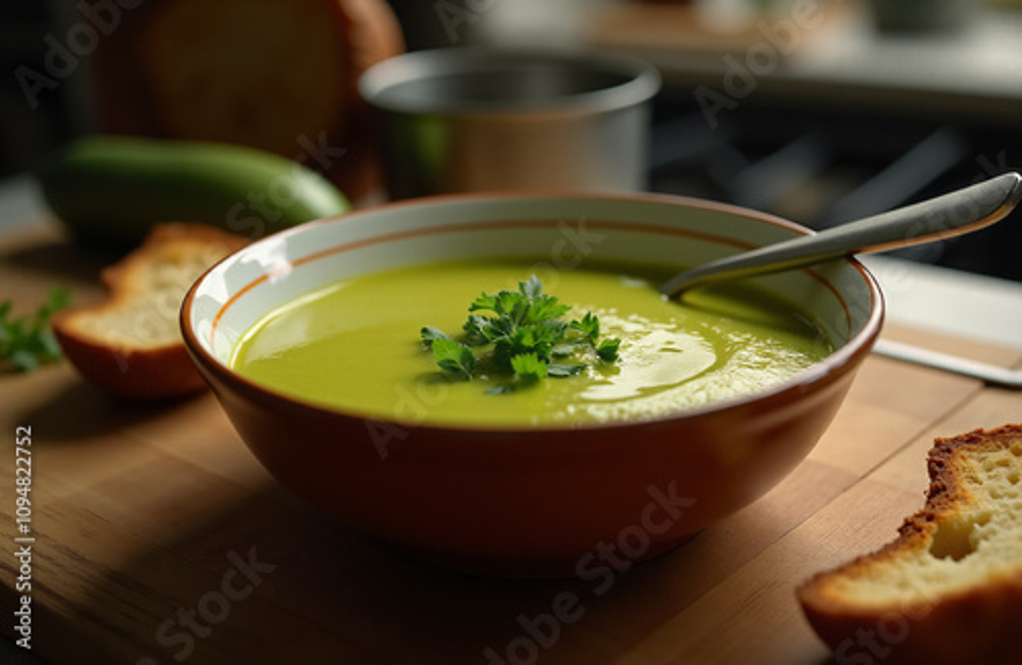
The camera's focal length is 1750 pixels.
1. Which is closer: the zucchini, the small green herb sprig at (520, 338)?
Closer: the small green herb sprig
2. From where the camera stands, is the green soup at (624, 301) or the bowl of soup at (526, 371) closer?
That's the bowl of soup.
3. Please report the distance between the lens and point (107, 518).
Roughly 16.9 inches.
4. How much distance separates the camera from point (156, 156)?
Looks like 24.0 inches.
5. For this image, is point (963, 510) less than 20 inches away from the camera?
Yes
